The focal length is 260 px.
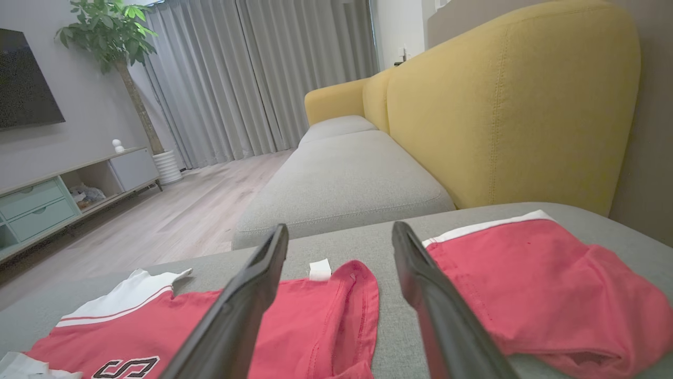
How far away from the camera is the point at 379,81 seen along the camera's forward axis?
1649mm

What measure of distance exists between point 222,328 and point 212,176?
3322mm

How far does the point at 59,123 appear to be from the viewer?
2116mm

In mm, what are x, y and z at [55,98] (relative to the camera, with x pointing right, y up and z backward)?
(-2446, 974, -2113)

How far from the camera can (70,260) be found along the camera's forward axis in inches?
60.11

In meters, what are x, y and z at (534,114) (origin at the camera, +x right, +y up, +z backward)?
(0.368, 0.177, -0.468)

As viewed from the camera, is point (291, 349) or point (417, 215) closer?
point (291, 349)

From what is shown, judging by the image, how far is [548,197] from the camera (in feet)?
1.73

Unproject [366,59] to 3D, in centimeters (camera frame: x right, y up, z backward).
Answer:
(38.3, 192.0, -327.9)

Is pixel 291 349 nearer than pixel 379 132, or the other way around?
pixel 291 349

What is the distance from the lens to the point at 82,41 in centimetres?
231.0

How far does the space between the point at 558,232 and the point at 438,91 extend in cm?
56.8

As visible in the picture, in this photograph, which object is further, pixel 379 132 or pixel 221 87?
pixel 221 87

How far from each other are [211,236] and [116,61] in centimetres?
259.3

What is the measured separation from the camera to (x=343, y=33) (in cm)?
316.0

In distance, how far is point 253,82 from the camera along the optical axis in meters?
3.35

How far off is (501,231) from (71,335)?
530 millimetres

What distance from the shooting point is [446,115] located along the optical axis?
67.1cm

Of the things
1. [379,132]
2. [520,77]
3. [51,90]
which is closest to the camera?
[520,77]

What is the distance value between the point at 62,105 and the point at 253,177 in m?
1.76

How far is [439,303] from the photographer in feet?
0.23

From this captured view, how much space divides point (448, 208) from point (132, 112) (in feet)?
12.28

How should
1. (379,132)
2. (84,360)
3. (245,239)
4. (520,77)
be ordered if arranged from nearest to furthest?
1. (84,360)
2. (520,77)
3. (245,239)
4. (379,132)
